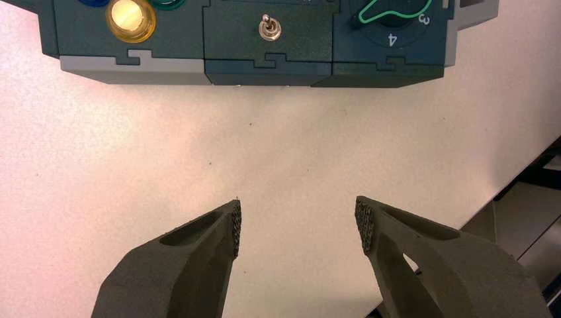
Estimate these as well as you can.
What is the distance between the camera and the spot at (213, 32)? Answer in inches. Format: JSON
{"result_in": 8.3}
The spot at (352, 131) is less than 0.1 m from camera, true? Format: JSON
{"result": false}
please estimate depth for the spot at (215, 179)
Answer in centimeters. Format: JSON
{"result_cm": 30.9}
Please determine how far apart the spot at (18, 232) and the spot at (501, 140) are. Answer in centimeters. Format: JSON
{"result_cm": 55.3}
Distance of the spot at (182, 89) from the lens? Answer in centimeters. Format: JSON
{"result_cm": 29.2}
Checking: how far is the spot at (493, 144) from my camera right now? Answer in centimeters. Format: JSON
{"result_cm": 35.3}
